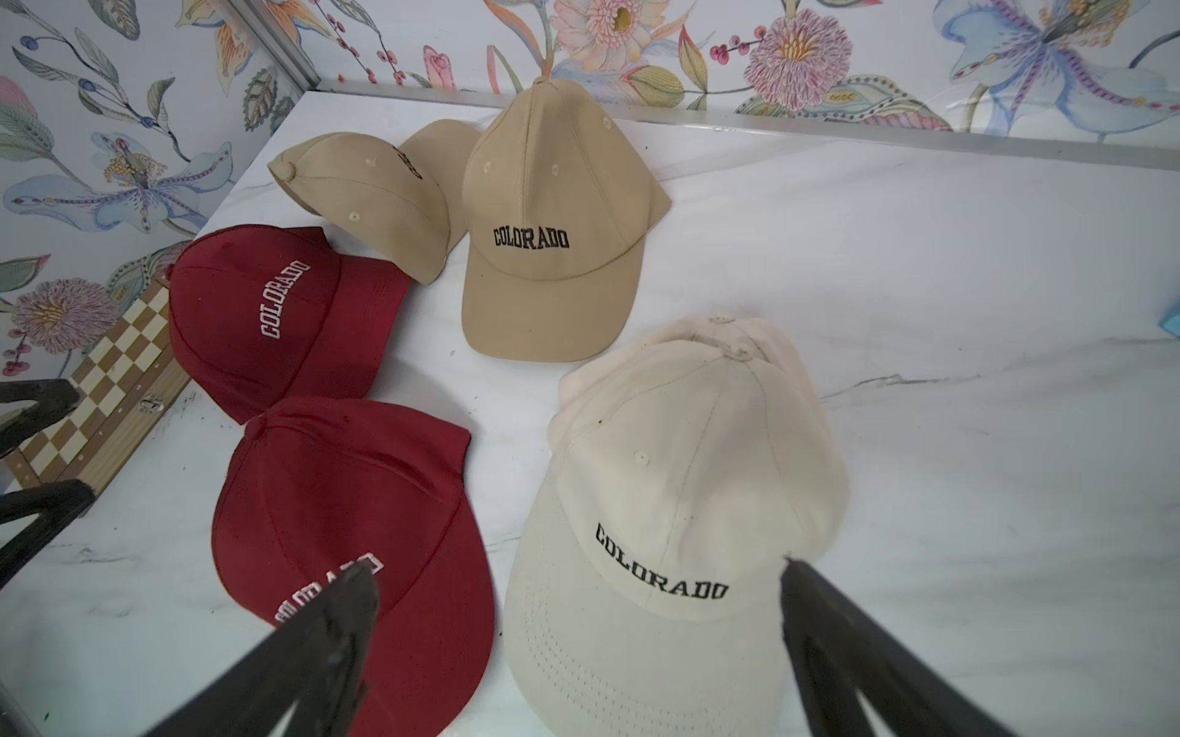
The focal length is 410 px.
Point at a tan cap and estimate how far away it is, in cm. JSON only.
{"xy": [563, 195], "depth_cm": 34.3}
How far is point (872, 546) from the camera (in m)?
0.267
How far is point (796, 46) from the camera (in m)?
0.390
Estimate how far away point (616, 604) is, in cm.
25.2
